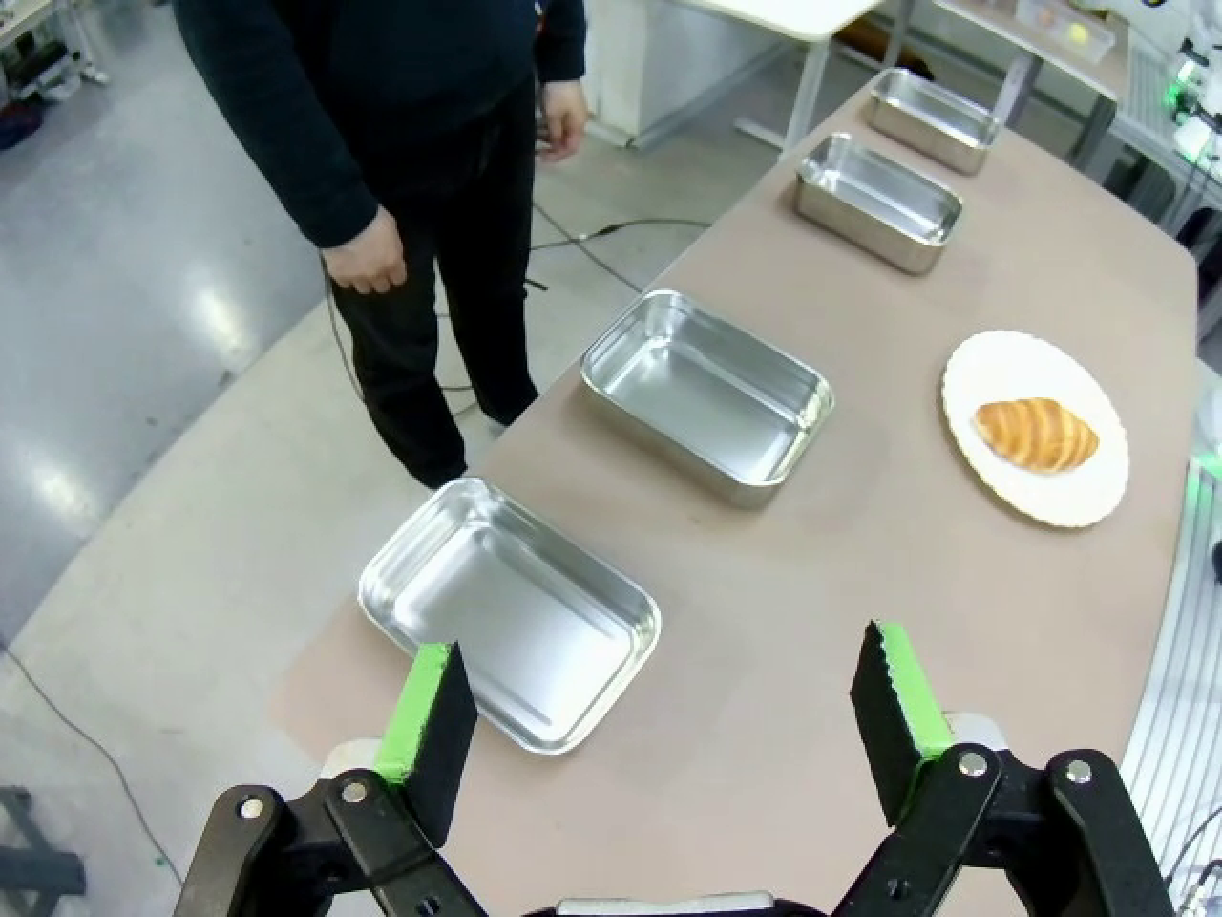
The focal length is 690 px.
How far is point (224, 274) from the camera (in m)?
1.867
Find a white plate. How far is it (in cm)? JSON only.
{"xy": [995, 363], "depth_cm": 61.9}
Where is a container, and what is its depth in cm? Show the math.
Position in the image: (694, 386)
Endpoints: (611, 329), (800, 455)
Size in pixels = √((800 − 611)² + (455 − 329)²) = 227 px
Real size ≈ 18.8 cm
Depth = focal length × real size / size in pixels = 690 × 18.8 / 227 = 57.1 cm
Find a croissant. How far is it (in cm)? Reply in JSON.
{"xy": [1037, 434], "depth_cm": 54.6}
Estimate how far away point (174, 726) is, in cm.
123.8
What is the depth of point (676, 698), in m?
0.466
